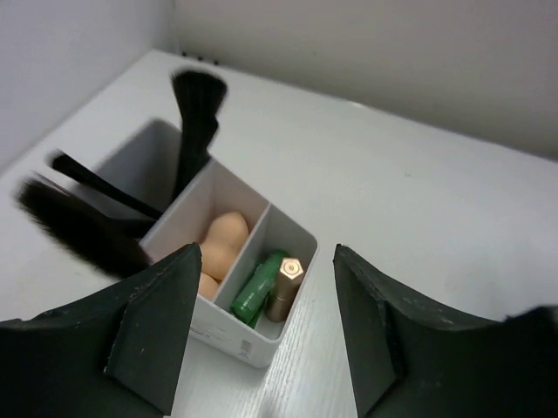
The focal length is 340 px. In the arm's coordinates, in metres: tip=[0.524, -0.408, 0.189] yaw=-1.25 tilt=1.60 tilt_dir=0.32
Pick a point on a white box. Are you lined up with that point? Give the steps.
White box: at (253, 344)
Where the gripper would land if lowered straight down: (260, 346)
Gap right in the image ≈ -0.005 m
Gap up in the image ≈ 0.003 m
Image right, in the arm's axes = (cos(yaw), sin(yaw)) = (cos(-1.25), sin(-1.25)) = (0.315, -0.949)
Image up, in the arm's axes = (-sin(yaw), cos(yaw)) = (0.949, 0.315)
Move = gap right × image right + gap up × image up = -0.005 × (0.315, -0.949) + 0.003 × (0.949, 0.315) = (0.001, 0.006) m
New position = tip + move = (0.524, -0.408) + (0.001, 0.006) = (0.525, -0.402) m
Distance to move = √(0.001² + 0.006²) = 0.006 m
Lined up (within 0.02 m)? 0.006 < 0.02, so yes
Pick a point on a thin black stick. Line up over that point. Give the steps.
Thin black stick: at (100, 187)
Where the gripper would land if lowered straight down: (260, 346)
Gap right in the image ≈ -0.102 m
Gap up in the image ≈ 0.063 m
Image right, in the arm's axes = (cos(yaw), sin(yaw)) = (cos(-1.25), sin(-1.25)) = (0.315, -0.949)
Image up, in the arm's axes = (-sin(yaw), cos(yaw)) = (0.949, 0.315)
Move = gap right × image right + gap up × image up = -0.102 × (0.315, -0.949) + 0.063 × (0.949, 0.315) = (0.028, 0.117) m
New position = tip + move = (0.524, -0.408) + (0.028, 0.117) = (0.552, -0.291) m
Distance to move = √(0.028² + 0.117²) = 0.120 m
Lined up before the move (within 0.02 m)? 0.120 ≥ 0.02, so no
